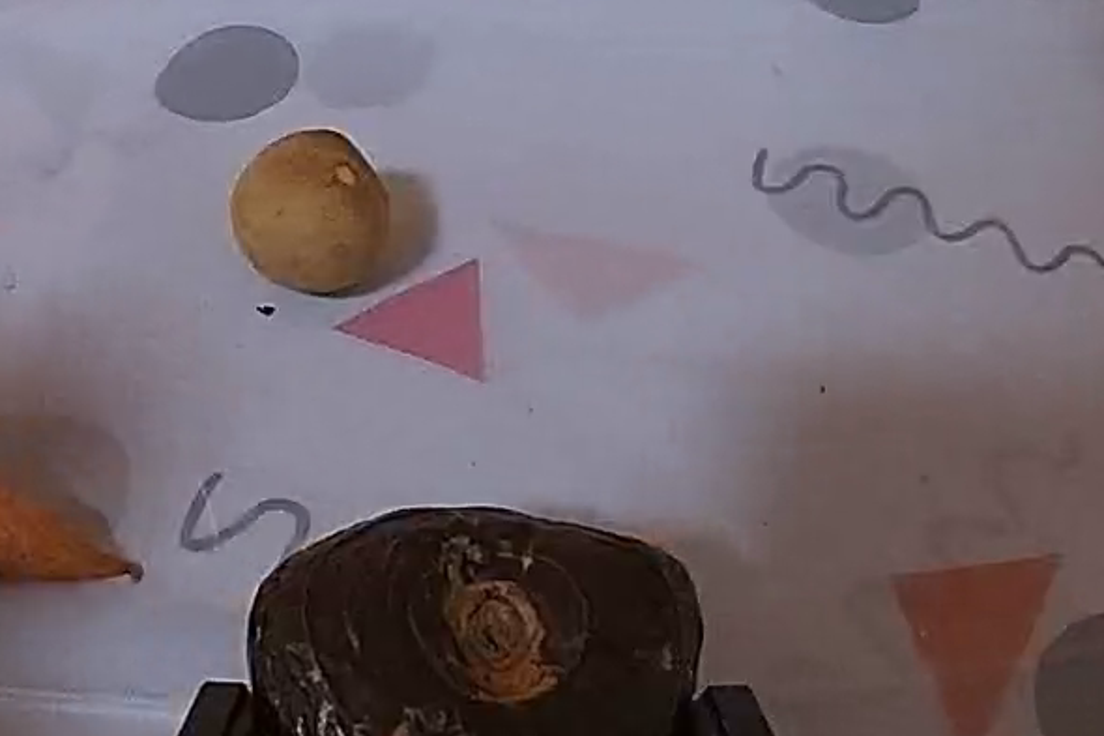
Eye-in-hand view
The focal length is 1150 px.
the dark fruit seen at (472, 682) / the small tan round fruit seen at (305, 208) distance: 9.0 centimetres
width (the small tan round fruit seen at (305, 208)): 2.5 centimetres
